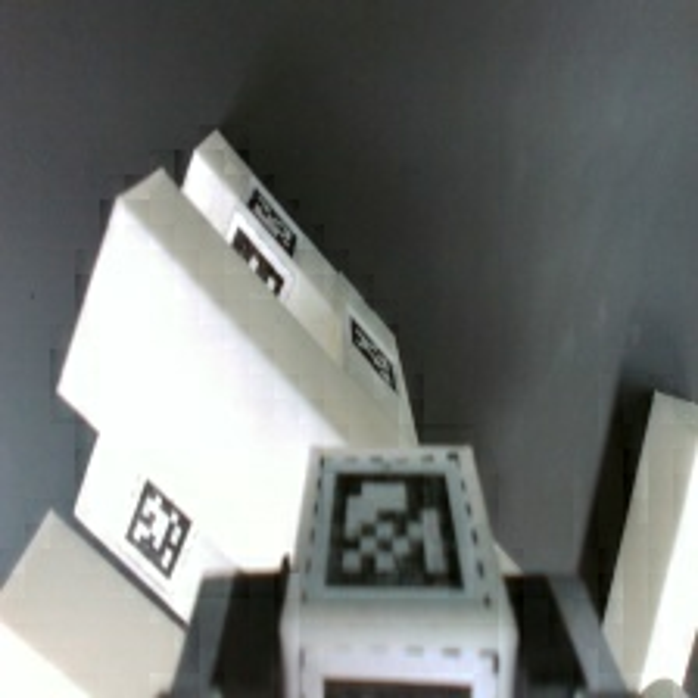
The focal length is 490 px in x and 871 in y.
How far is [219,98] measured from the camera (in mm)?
198

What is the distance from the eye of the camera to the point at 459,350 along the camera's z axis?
0.222 metres

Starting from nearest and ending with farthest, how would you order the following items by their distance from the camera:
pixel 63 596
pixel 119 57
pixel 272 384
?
1. pixel 272 384
2. pixel 63 596
3. pixel 119 57

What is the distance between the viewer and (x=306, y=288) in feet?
0.592

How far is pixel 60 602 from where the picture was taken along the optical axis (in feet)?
0.452

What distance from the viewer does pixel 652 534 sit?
0.730ft

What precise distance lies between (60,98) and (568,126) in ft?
0.675

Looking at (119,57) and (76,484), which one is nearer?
(119,57)

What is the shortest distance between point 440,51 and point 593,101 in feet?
0.216

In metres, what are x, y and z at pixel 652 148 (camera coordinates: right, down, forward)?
(0.127, -0.047, 0.210)

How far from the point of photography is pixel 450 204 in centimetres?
21.0

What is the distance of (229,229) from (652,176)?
178mm

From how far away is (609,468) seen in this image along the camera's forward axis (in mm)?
235

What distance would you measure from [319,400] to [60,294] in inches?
5.71

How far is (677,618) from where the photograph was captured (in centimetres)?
21.5

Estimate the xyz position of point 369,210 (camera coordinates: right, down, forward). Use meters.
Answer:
(0.007, -0.032, 0.209)

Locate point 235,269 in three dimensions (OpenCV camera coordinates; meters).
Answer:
(-0.031, -0.011, 0.129)

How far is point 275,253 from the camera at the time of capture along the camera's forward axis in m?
0.179

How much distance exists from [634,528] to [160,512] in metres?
0.214

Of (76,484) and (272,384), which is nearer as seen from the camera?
(272,384)

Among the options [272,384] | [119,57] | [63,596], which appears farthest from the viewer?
[119,57]

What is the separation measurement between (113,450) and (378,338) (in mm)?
106
